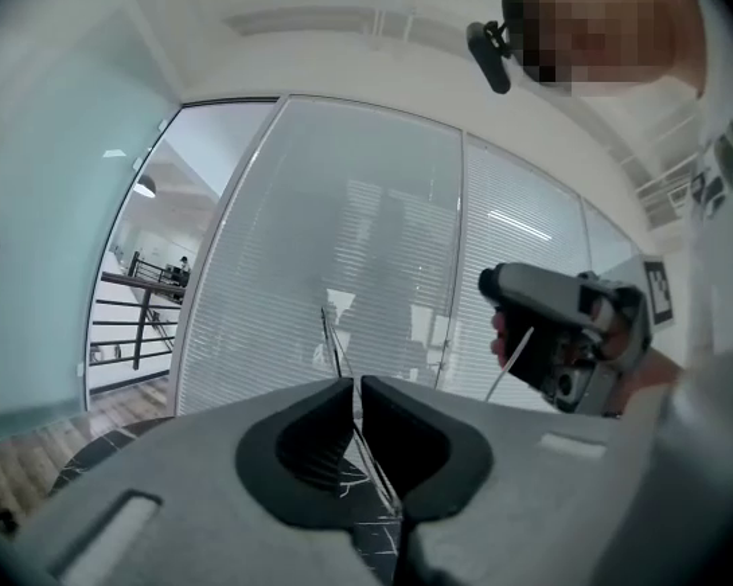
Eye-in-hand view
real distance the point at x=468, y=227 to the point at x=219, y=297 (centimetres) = 111.7
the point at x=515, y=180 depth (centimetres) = 91.3
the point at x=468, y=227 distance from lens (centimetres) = 84.4
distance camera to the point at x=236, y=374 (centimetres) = 69.2
